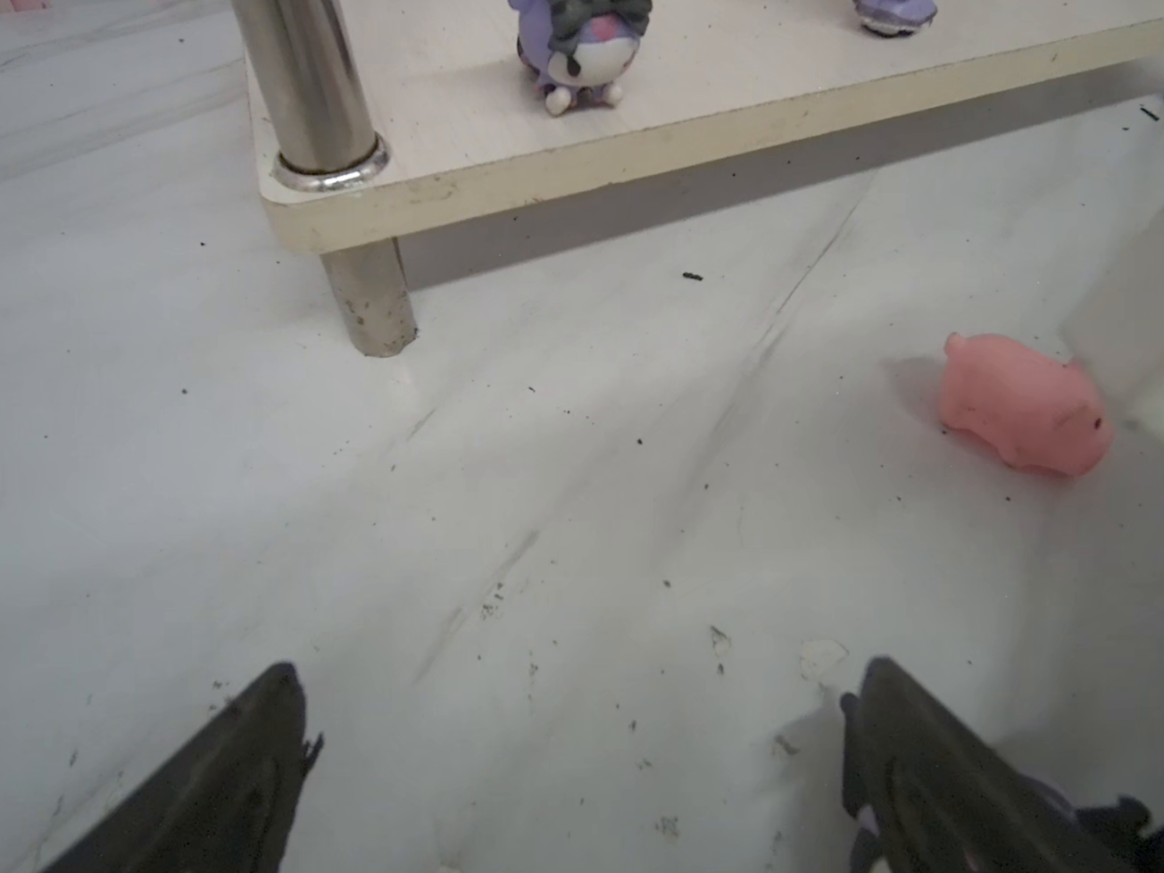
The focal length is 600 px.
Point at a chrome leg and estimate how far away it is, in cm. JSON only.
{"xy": [369, 283], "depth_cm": 18.8}
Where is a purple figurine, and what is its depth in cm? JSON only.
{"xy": [583, 4], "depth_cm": 15.6}
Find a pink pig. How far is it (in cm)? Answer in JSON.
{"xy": [1017, 398], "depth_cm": 17.4}
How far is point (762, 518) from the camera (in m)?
0.172
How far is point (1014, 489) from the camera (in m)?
0.180
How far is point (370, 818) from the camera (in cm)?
12.6
